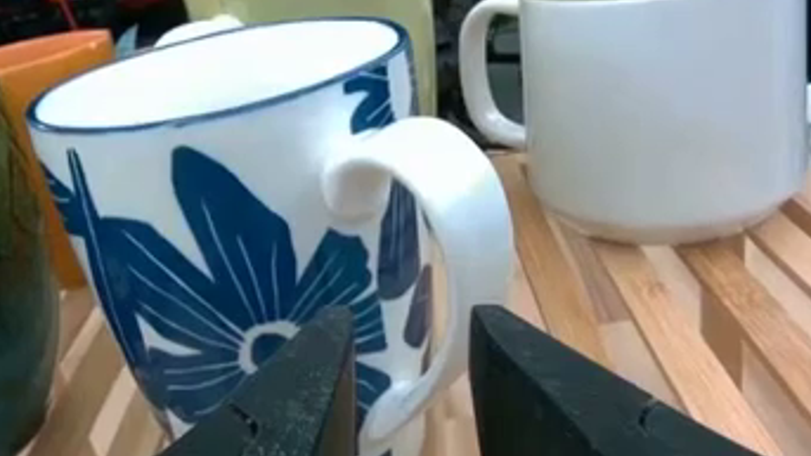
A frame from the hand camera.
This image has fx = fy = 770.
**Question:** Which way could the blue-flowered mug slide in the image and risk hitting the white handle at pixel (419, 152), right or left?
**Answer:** Right.

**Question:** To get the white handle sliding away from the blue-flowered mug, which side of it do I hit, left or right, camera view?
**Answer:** Left.

